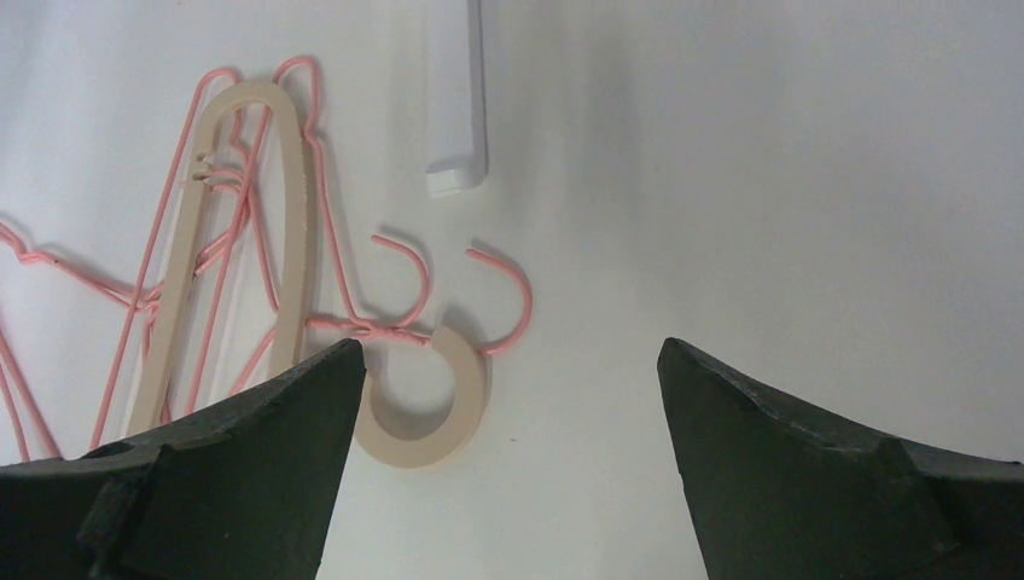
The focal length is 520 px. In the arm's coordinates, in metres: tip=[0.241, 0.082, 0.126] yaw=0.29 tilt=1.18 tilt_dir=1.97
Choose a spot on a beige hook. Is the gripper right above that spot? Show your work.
Beige hook: at (407, 453)
Going straight down, the gripper lands at: (577, 386)
Gap right in the image ≈ -0.091 m
Gap up in the image ≈ -0.033 m
Image right, in the arm's axes = (cos(yaw), sin(yaw)) = (cos(0.29), sin(0.29)) = (0.958, 0.286)
Image up, in the arm's axes = (-sin(yaw), cos(yaw)) = (-0.286, 0.958)
Move = gap right · image right + gap up · image up = -0.091 · (0.958, 0.286) + (-0.033) · (-0.286, 0.958) = (-0.078, -0.058) m
Goal = tip + move = (0.241, 0.082) + (-0.078, -0.058) = (0.163, 0.024) m
Length of the move = √((-0.078)² + (-0.058)²) = 0.097 m
Lined up (within 0.02 m)? 0.097 ≥ 0.02, so no
